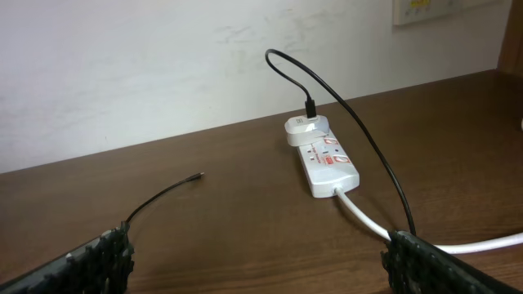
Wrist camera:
Looking at the picture, what's the actual width of the white adapter @ (307, 130)?
[A] 4.6 centimetres
[B] 2.3 centimetres
Answer: [A] 4.6 centimetres
The white elongated power strip @ (331, 171) and the white adapter @ (307, 130): which one is nearer to the camera?
[A] the white elongated power strip
[B] the white adapter
Answer: [A] the white elongated power strip
Can you estimate how long the white adapter @ (307, 130) is?
[A] 25.9 centimetres
[B] 6.6 centimetres
[C] 13.1 centimetres
[D] 3.3 centimetres
Answer: [B] 6.6 centimetres
